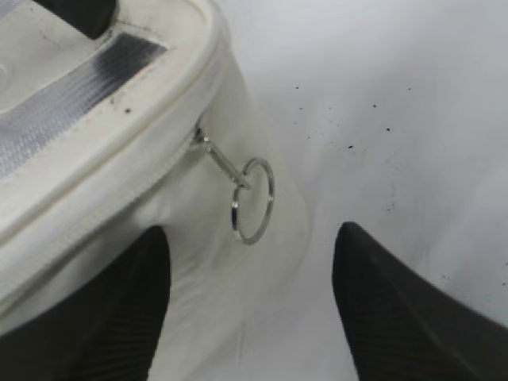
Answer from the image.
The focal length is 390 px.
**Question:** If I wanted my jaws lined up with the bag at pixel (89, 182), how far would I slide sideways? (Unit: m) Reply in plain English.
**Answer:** 0.039 metres to the left.

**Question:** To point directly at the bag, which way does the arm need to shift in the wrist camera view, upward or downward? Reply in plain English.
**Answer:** The gripper should go up.

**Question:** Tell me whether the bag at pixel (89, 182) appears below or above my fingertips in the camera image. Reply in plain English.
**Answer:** The bag at pixel (89, 182) appears above the fingertips in the camera image.

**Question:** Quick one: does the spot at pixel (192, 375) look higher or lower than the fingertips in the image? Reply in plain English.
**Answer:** The spot at pixel (192, 375) is lower in the image.

